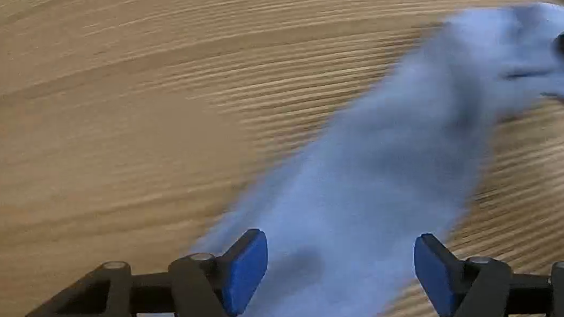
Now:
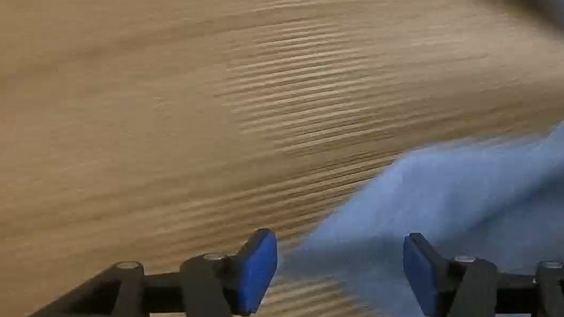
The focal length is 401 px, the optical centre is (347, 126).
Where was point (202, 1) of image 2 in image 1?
[339, 15]
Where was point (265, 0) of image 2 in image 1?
[403, 20]
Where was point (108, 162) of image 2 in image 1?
[234, 160]
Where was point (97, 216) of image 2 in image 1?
[216, 212]
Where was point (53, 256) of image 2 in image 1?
[158, 246]
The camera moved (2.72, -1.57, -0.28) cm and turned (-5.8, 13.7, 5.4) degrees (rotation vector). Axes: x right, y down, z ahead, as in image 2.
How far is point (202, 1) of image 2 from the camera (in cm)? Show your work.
In image 1: (339, 15)
Lens distortion: too large to triangulate
Estimated depth: about 29.3 cm
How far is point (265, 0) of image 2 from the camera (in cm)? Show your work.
In image 1: (403, 20)
Lens distortion: too large to triangulate
Estimated depth: about 30.5 cm
